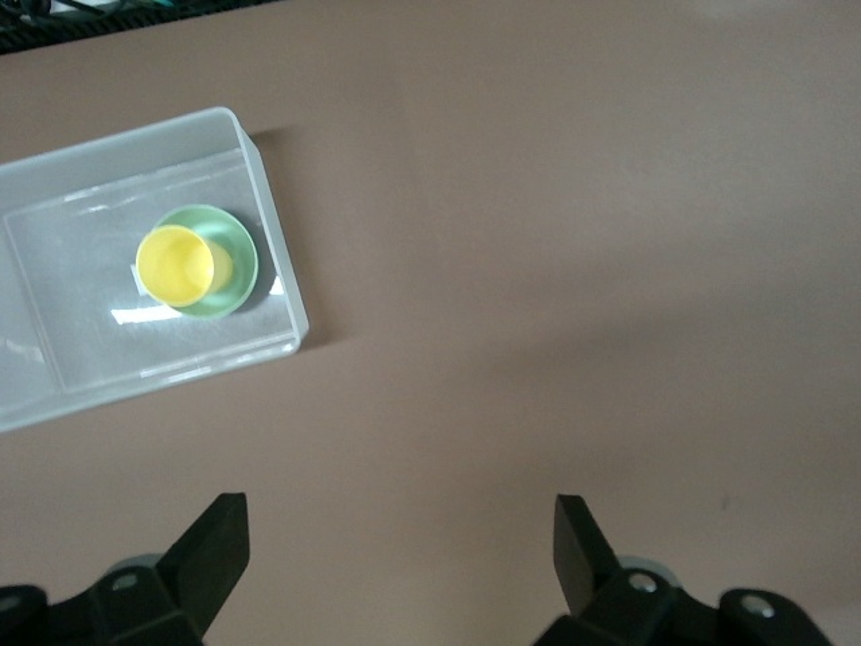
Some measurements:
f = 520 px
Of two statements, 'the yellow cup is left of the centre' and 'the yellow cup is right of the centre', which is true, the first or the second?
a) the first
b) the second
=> a
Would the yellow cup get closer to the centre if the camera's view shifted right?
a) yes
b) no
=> b
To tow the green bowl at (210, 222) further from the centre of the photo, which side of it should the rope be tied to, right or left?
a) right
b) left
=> b
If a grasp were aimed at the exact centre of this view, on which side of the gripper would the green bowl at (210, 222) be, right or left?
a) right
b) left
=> b
